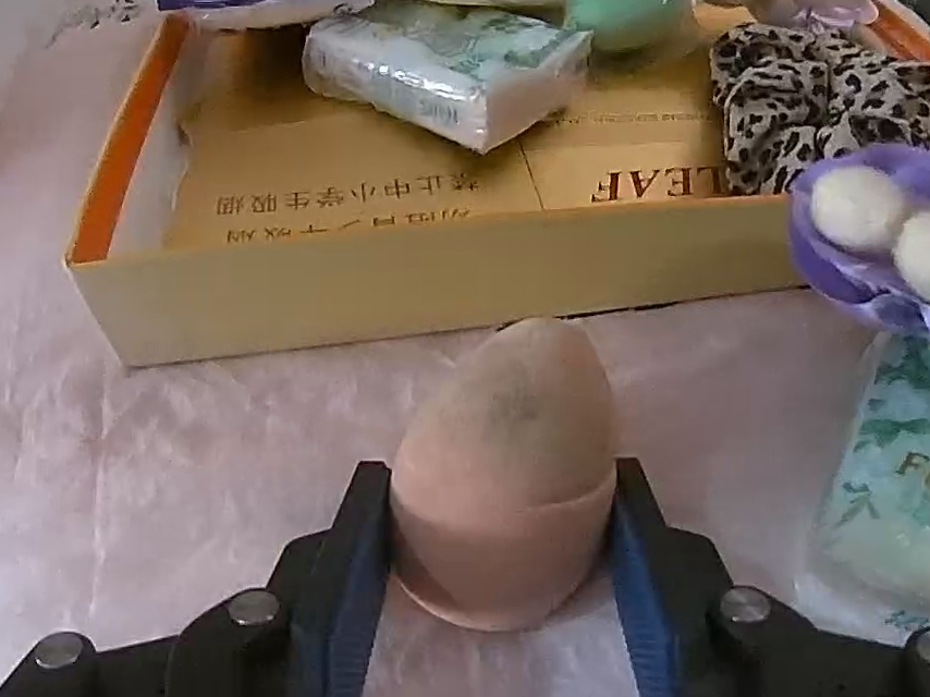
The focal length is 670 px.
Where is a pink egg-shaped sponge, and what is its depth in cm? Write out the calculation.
Pixel: (505, 467)
Endpoints: (394, 472), (615, 476)
Apparent span = √((615 − 394)² + (476 − 472)²) = 221 px
Real span ≈ 3.5 cm
Depth = focal length × real span ÷ apparent span = 670 × 3.5 ÷ 221 = 10.6 cm
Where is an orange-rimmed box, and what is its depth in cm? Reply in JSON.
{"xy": [359, 280], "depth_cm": 13.5}
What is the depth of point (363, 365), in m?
0.145
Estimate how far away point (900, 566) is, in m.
0.092
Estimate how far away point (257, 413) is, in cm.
13.5
